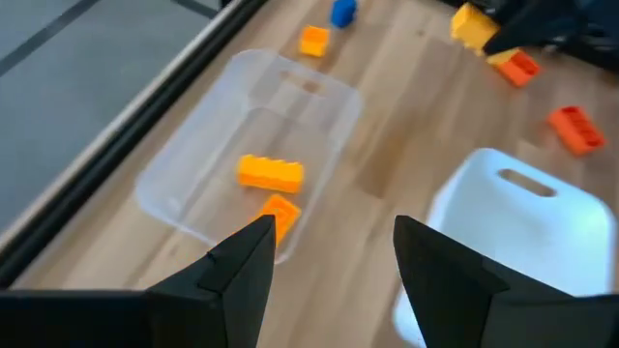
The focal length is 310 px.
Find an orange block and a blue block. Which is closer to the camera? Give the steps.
Orange block: pixel (581, 136), depth ≈ 39.7 cm
Blue block: pixel (346, 18), depth ≈ 45.7 cm
Compare the depths: 39.7 < 45.7
Closer: orange block
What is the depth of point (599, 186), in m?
0.39
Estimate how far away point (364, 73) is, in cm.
43.3
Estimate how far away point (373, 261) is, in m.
0.33
